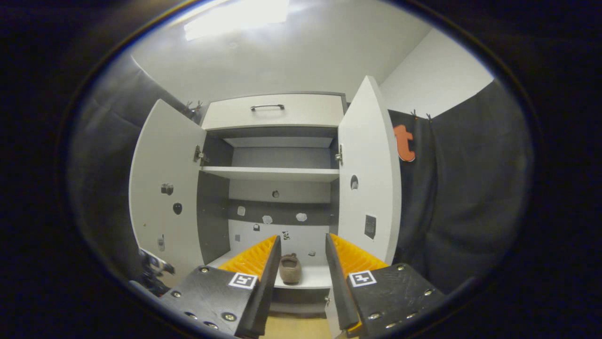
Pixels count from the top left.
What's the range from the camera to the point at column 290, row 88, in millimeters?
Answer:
1855 mm
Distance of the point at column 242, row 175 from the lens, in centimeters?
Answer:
52.6 cm
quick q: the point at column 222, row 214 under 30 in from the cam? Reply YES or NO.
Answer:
YES
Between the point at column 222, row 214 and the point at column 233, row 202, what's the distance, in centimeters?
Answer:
9.2 cm
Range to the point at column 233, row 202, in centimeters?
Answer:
67.0 cm
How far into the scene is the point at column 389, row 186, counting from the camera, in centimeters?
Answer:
16.5 cm
